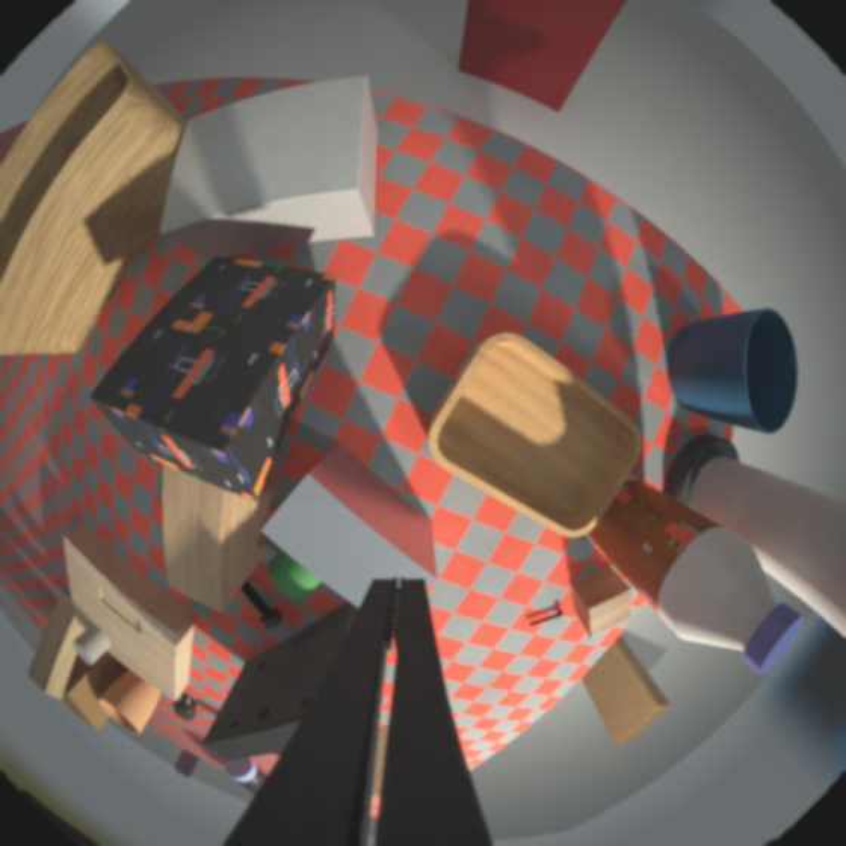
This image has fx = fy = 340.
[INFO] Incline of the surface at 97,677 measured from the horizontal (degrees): 90
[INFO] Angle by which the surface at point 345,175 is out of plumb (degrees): 90
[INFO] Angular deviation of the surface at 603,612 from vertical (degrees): 89
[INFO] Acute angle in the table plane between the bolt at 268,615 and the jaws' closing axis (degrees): 63
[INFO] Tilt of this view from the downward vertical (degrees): 9
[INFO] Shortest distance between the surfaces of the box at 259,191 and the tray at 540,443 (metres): 0.096
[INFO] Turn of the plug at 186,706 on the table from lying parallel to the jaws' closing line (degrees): 64
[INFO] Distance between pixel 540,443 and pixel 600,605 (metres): 0.128
